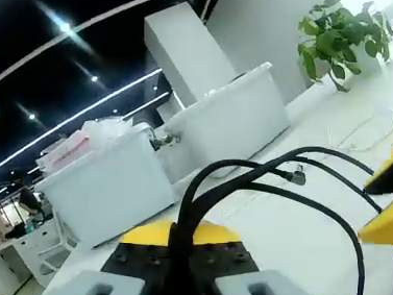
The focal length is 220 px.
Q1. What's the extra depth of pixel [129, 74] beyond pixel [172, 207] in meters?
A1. 3.95 m

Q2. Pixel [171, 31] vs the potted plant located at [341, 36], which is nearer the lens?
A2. the potted plant located at [341, 36]

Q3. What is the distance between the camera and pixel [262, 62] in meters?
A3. 3.35 m

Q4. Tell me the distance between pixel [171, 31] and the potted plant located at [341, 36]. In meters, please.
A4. 2.67 m

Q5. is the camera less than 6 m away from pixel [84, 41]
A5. yes

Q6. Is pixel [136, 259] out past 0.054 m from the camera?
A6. yes

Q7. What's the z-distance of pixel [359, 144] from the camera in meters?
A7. 0.33 m

